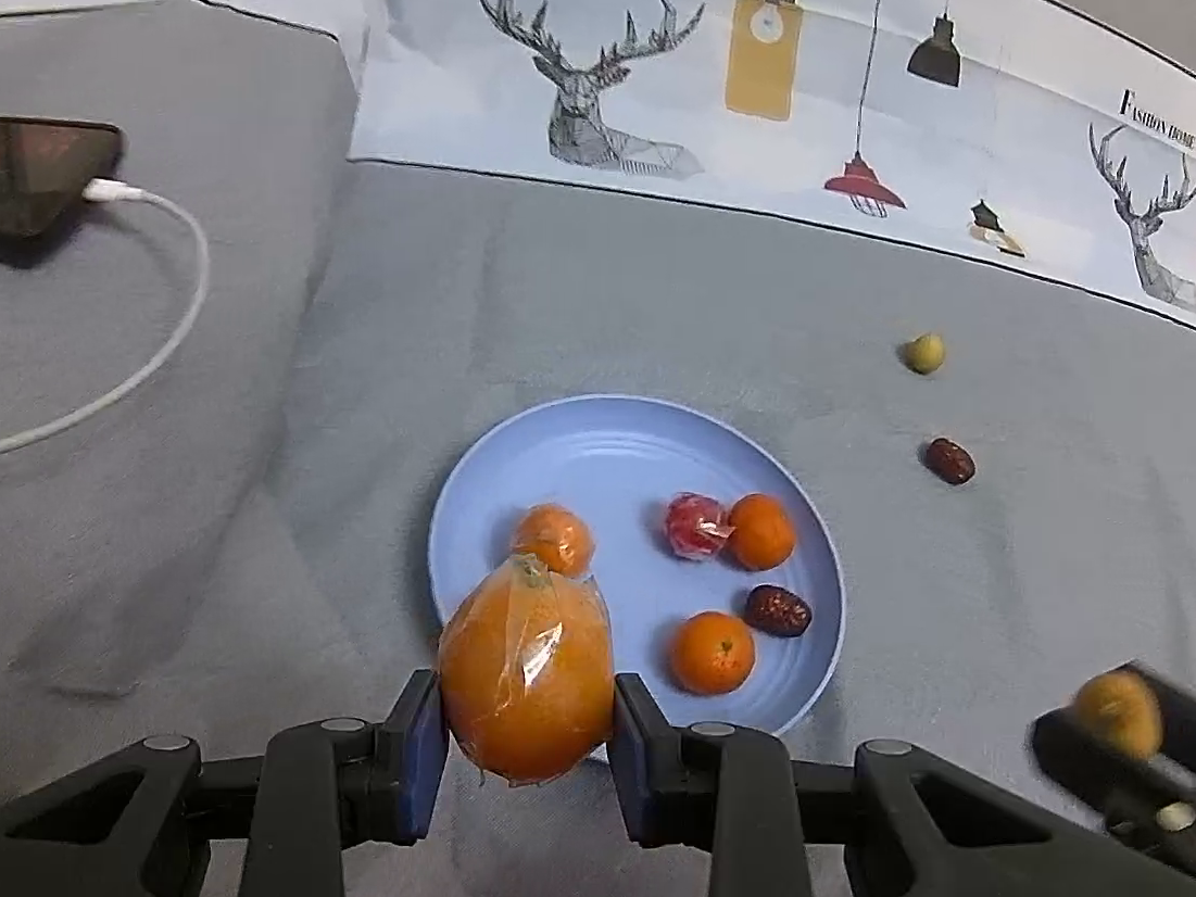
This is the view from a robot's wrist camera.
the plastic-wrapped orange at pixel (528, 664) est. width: 3.1 cm
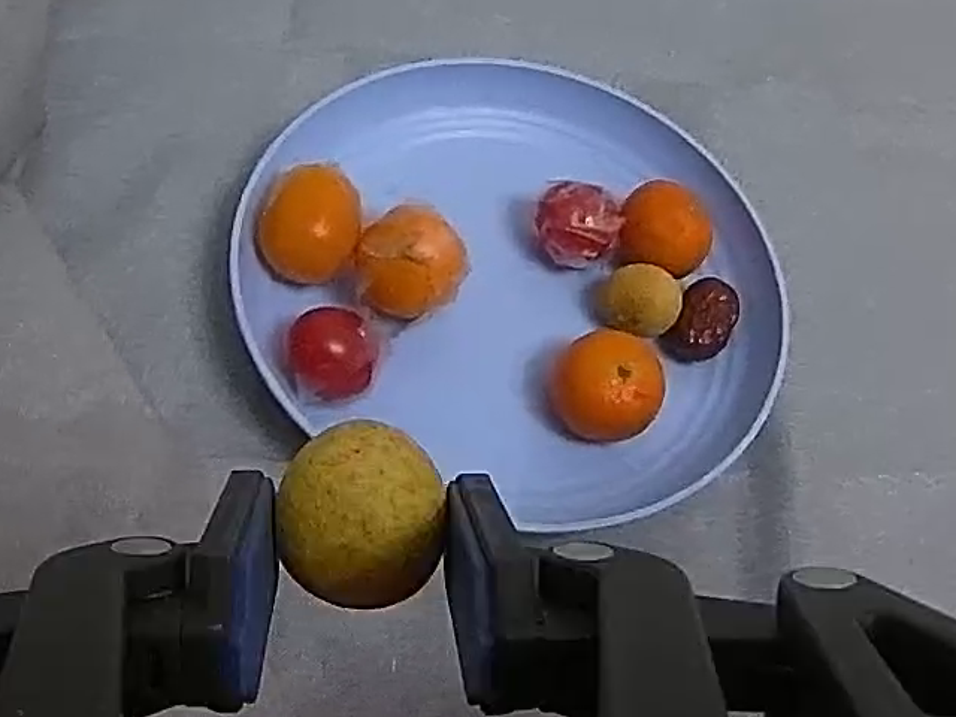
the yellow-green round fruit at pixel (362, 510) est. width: 2.1 cm
